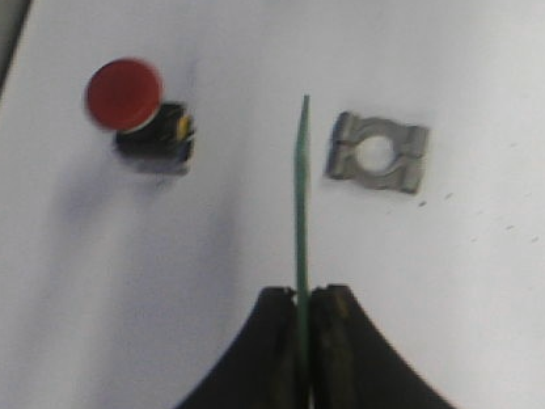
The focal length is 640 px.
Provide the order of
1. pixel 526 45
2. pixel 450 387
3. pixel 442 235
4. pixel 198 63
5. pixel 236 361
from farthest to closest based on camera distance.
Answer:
1. pixel 198 63
2. pixel 526 45
3. pixel 442 235
4. pixel 450 387
5. pixel 236 361

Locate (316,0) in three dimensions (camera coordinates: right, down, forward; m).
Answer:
(0.028, -0.130, 0.405)

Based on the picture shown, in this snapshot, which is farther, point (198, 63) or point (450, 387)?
point (198, 63)

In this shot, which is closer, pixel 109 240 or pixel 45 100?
pixel 109 240

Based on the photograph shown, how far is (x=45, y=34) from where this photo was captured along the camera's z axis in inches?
16.97

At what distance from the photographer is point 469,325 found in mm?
330

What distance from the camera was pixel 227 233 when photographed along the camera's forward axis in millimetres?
367

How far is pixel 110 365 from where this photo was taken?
0.356 metres

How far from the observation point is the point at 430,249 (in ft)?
1.132

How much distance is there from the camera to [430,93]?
37.3cm

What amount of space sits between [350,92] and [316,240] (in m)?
0.093

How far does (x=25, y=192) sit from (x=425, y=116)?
24.2cm

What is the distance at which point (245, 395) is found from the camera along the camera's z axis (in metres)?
0.078

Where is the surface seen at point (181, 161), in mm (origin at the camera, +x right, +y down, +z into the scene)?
(-52, -24, 368)

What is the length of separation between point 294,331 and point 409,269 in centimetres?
25.1

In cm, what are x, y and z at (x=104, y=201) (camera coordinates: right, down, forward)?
(-9.9, -0.2, 38.5)

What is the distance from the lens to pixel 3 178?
40.1 centimetres

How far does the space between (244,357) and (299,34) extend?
334mm

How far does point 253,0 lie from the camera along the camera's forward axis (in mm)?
412

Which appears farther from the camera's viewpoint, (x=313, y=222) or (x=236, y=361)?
(x=313, y=222)

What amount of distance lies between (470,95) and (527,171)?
0.055 m

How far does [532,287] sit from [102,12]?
12.42 inches

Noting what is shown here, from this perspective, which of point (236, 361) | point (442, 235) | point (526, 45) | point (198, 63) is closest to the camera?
point (236, 361)
